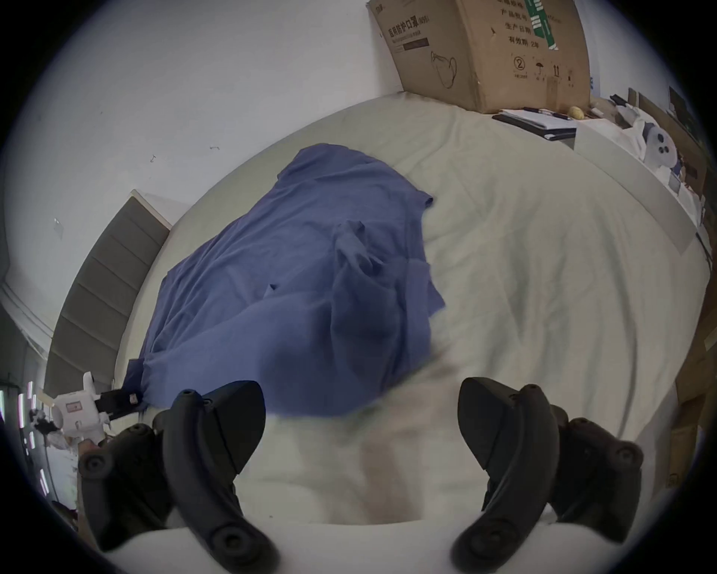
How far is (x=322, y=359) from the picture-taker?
0.532ft

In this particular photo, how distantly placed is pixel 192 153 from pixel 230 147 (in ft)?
0.729

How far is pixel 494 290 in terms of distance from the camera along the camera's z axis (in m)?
0.150

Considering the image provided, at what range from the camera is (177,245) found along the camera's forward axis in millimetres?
591

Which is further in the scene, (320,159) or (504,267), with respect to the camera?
(320,159)

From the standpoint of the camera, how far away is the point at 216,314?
0.827 feet

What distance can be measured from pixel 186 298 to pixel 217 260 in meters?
0.100

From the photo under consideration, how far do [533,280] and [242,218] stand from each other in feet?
1.500

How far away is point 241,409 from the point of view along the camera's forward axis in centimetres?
8.5

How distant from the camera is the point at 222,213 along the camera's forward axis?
1.628ft

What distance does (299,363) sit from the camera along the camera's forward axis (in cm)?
16.3

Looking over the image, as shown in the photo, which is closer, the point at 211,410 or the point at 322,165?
the point at 211,410

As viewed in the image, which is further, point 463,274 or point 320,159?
point 320,159

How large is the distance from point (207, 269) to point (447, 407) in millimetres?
392

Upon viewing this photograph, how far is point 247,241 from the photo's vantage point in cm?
30.8

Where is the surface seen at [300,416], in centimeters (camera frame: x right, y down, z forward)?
(-4.8, 10.6, 15.1)

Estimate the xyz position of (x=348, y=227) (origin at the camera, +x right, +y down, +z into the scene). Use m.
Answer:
(-0.010, -0.065, 0.223)
